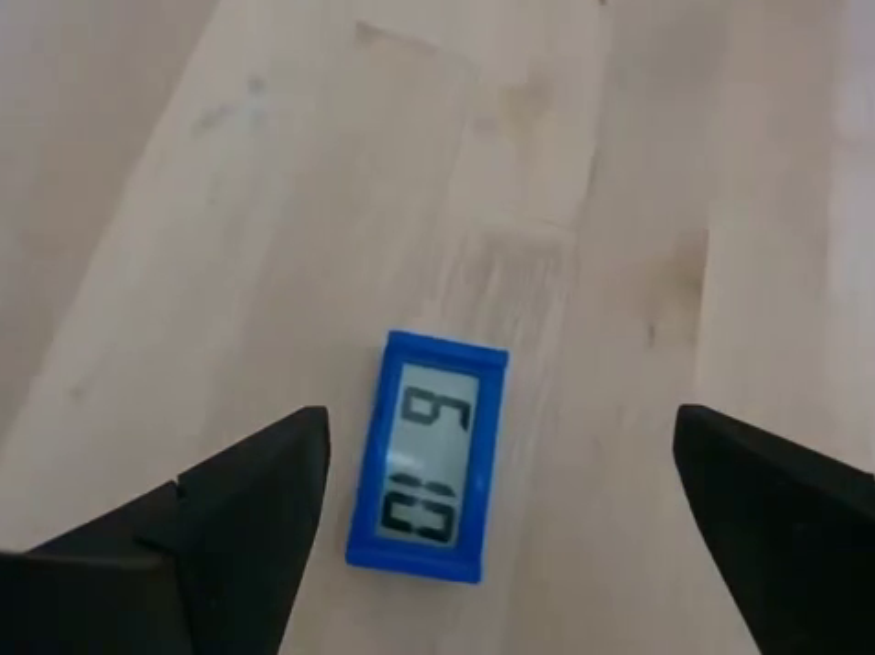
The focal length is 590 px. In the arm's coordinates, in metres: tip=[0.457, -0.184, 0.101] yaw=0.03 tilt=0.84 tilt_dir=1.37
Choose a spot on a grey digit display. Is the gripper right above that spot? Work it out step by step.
Grey digit display: at (426, 468)
Spot straight below the gripper: (428, 486)
Gap right in the image: about -0.001 m
Gap up in the image: about 0.004 m
Image right, in the arm's axes = (cos(yaw), sin(yaw)) = (cos(0.03), sin(0.03)) = (1.000, 0.030)
Image up, in the arm's axes = (-sin(yaw), cos(yaw)) = (-0.030, 1.000)
Move = gap right * image right + gap up * image up = -0.001 * (1.000, 0.030) + 0.004 * (-0.030, 1.000) = (-0.001, 0.004) m
New position = tip + move = (0.457, -0.184) + (-0.001, 0.004) = (0.456, -0.180) m
Distance to move = sqrt((-0.001)^2 + 0.004^2) = 0.004 m
Lined up (within 0.02 m)? 0.004 < 0.02, so yes
